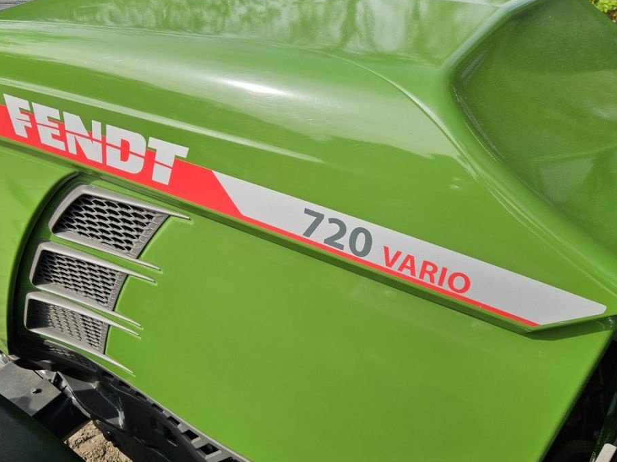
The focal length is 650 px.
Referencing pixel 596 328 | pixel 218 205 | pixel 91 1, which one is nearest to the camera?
pixel 596 328

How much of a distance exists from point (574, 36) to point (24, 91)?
1.02 metres

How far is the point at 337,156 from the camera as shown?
934 millimetres

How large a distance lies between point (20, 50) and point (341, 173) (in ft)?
2.25

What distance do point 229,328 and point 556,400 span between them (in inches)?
21.2

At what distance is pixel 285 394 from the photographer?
114cm

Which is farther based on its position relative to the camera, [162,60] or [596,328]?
[162,60]

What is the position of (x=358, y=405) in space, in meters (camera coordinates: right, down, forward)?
(0.08, 0.29, 1.08)

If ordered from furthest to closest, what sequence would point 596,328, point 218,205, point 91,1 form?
1. point 91,1
2. point 218,205
3. point 596,328

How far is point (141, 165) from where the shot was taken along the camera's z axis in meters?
1.10

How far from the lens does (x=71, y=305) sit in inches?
54.7

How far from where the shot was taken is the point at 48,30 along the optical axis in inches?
47.7

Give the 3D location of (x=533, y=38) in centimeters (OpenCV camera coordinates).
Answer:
(39, -33, 115)

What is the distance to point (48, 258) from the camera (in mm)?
1370

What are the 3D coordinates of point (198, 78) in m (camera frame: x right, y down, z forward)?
(-0.17, -0.24, 1.03)

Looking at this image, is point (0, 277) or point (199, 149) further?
point (0, 277)

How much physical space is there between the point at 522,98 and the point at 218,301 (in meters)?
0.60

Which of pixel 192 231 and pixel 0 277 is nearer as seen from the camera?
pixel 192 231

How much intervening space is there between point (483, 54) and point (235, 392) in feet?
2.38

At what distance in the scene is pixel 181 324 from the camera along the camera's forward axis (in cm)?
121

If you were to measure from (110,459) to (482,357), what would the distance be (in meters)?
1.75

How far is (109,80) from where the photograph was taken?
1.09 meters

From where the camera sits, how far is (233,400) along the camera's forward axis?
121cm
